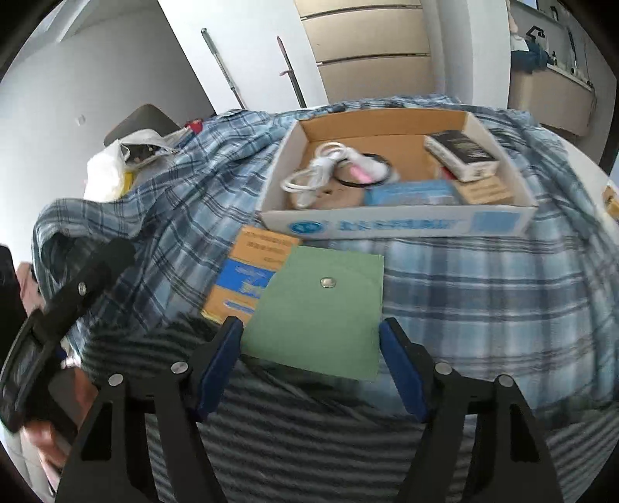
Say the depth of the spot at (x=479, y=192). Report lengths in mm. 164 millimeters.
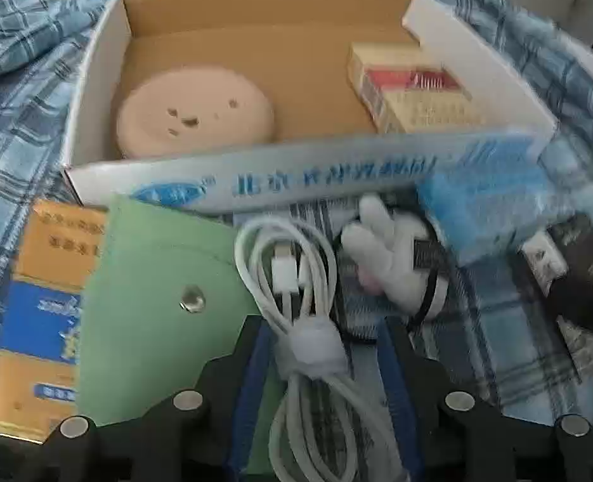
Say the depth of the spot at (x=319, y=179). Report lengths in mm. 162 millimeters.
